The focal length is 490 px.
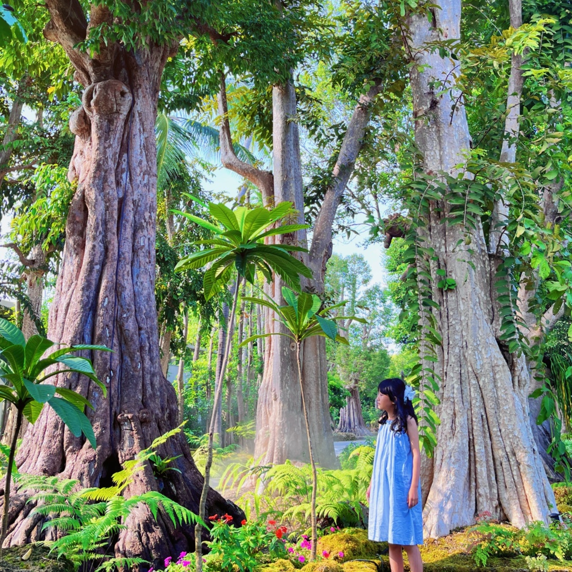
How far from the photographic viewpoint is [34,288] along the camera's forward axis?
10.8 metres

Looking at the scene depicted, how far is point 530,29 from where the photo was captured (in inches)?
187

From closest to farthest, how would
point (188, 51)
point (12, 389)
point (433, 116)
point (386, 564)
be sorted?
point (12, 389)
point (386, 564)
point (433, 116)
point (188, 51)

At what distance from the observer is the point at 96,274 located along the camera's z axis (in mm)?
4969

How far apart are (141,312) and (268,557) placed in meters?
2.66

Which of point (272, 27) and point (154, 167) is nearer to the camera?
point (154, 167)

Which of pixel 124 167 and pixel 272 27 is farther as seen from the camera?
pixel 272 27

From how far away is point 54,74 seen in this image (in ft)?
24.3

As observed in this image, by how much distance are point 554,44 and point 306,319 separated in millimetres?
6526

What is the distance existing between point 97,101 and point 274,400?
4923 mm

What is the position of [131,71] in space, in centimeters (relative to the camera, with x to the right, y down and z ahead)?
(-187, -259, 588)

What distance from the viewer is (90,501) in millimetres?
4066

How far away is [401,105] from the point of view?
948cm

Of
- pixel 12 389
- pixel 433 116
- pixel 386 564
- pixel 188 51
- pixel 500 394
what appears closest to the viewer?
pixel 12 389

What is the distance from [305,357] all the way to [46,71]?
733 cm

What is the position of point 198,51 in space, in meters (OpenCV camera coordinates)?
(-1.54, -4.12, 8.52)

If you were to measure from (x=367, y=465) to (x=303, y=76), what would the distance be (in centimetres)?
1045

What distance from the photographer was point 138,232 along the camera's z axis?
5.37 meters

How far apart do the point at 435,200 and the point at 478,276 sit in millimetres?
894

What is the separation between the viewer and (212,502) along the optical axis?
4.59 metres

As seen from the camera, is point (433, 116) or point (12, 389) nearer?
point (12, 389)

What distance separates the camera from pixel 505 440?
4312mm

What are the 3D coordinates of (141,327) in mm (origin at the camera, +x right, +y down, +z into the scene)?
(-1487, 428, 5012)
